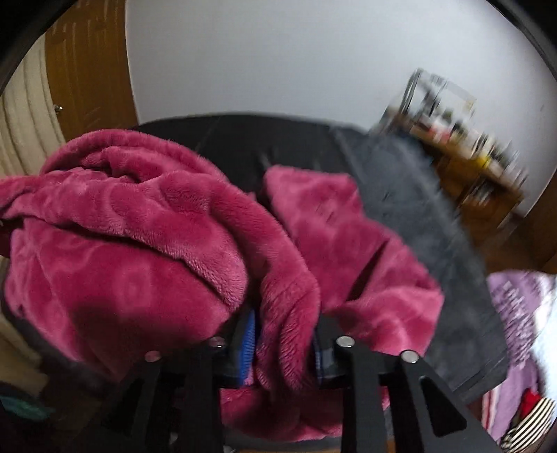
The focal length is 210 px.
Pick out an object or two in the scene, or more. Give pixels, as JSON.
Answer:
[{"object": "cluttered wooden table", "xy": [487, 168]}]

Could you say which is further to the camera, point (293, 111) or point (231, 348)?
point (293, 111)

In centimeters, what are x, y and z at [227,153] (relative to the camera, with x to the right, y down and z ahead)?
(-9.8, -15.9, 36.6)

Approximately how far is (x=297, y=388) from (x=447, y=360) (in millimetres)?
223

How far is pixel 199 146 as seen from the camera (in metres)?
0.384

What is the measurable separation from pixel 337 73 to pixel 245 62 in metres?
0.629

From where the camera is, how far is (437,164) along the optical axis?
1111 millimetres

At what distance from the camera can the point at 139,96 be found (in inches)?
46.05

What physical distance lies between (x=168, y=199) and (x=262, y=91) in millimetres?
1559

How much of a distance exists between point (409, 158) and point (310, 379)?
55.4 cm

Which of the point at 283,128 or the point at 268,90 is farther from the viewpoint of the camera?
the point at 268,90

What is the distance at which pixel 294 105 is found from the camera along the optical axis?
4.419 ft

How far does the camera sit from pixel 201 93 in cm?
125.4

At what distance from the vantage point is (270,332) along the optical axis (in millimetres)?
81

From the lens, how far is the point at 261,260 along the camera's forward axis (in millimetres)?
99

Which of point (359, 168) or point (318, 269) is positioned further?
point (359, 168)

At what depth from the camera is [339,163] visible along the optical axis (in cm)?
37.2

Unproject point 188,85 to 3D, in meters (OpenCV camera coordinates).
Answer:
(-0.687, -1.149, 1.183)
